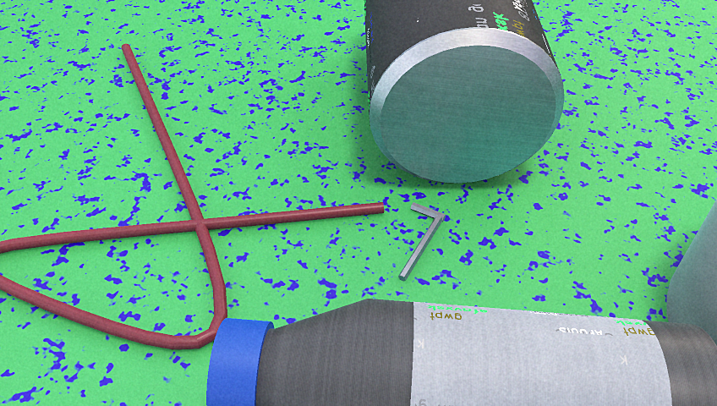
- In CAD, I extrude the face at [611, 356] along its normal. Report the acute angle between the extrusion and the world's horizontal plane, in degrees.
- ~88°
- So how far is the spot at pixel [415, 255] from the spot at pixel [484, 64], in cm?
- ~7.4 cm
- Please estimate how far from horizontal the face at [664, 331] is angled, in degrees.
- ~27°
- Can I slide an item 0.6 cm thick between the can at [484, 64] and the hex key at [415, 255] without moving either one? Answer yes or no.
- yes
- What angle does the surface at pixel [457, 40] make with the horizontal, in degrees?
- ~47°
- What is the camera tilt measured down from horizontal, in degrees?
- ~46°
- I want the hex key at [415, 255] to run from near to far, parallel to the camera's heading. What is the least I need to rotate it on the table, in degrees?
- ~27°
